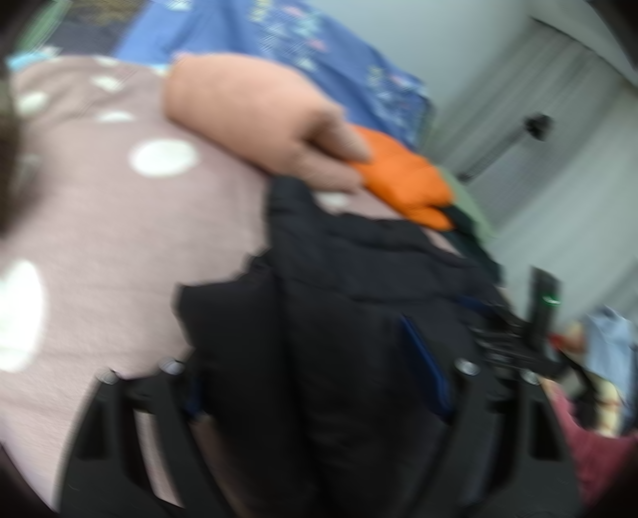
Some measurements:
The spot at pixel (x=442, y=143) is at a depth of one hundred thirty-five centimetres.
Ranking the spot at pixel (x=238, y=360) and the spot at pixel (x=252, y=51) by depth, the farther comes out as the spot at pixel (x=252, y=51).
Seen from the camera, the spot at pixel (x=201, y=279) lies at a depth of thirteen centimetres.
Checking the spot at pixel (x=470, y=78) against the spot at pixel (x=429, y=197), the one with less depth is the spot at pixel (x=429, y=197).
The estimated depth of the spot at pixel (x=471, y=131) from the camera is one hundred eighteen centimetres.
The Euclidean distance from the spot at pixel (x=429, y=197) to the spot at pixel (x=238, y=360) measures forty-two centimetres.
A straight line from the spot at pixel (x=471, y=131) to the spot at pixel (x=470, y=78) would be forty-four centimetres long.
